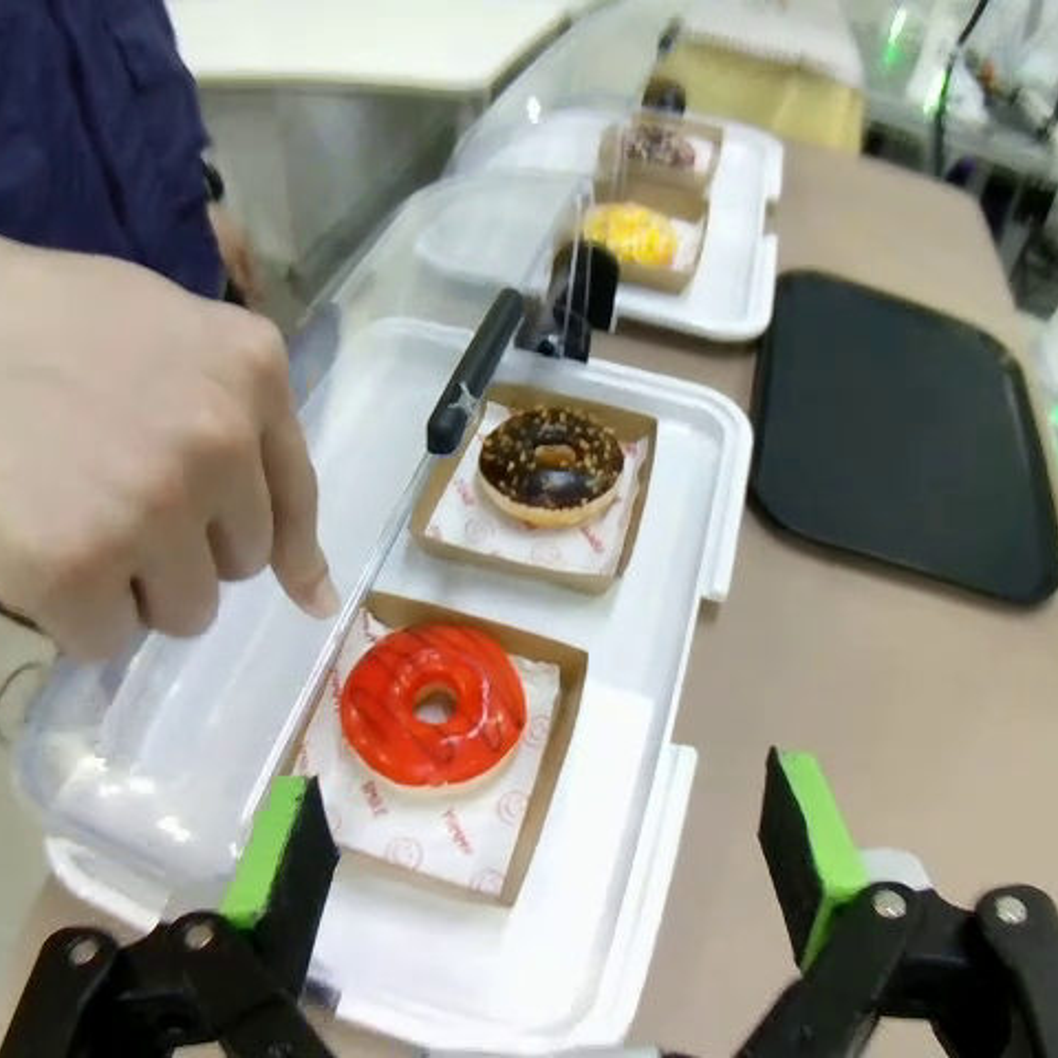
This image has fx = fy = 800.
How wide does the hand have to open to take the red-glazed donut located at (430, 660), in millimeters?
About 94 mm.
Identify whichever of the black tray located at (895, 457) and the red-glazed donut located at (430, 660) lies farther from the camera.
The black tray, I'd say.
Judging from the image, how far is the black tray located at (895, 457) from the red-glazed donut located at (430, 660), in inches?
Just about 15.8 in.
